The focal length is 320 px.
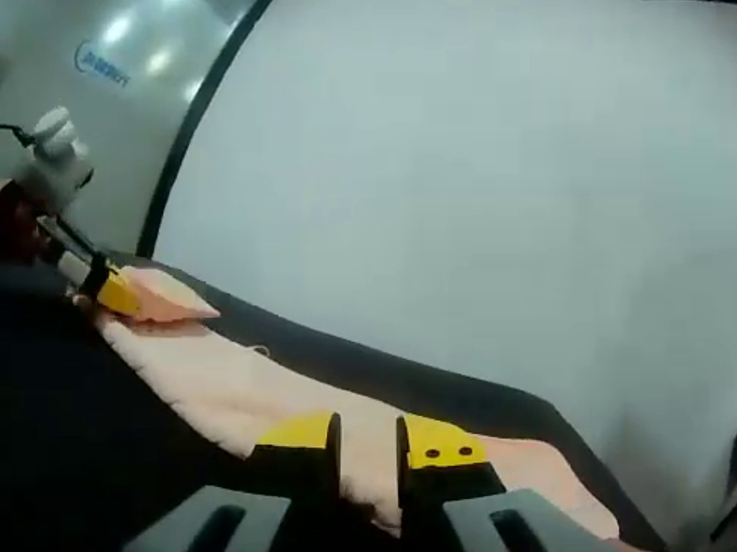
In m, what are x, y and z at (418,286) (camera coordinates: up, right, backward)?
(-0.022, 0.103, -0.656)

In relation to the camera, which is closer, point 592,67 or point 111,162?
point 592,67

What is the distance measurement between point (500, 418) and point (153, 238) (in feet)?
3.829

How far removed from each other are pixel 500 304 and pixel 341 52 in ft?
2.805

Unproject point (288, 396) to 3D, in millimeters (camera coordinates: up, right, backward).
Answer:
(-90, -60, -221)

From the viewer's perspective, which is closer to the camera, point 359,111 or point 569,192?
point 569,192

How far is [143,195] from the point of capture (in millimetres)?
919

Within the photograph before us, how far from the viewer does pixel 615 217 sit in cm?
52.5

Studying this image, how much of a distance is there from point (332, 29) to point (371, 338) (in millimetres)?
992

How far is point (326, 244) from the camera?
737 millimetres

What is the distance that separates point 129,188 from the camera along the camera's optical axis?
33.64 inches

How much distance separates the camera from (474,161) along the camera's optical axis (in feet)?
2.119

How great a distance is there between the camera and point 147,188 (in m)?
0.928

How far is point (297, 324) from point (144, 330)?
467 mm

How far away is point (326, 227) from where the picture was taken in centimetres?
74.3

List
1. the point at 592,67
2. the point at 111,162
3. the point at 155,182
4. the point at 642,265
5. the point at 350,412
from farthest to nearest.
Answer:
the point at 155,182
the point at 111,162
the point at 592,67
the point at 642,265
the point at 350,412

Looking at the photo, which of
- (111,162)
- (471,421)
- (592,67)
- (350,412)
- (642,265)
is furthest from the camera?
(111,162)

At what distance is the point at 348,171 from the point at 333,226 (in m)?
0.139

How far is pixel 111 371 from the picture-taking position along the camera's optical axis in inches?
7.00

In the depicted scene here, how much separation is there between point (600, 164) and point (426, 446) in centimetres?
74.1

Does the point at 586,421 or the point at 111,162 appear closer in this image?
the point at 586,421

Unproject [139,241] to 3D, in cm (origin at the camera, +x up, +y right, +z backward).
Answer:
(12.5, -84.6, -96.2)

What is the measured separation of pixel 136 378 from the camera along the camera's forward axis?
0.624 feet
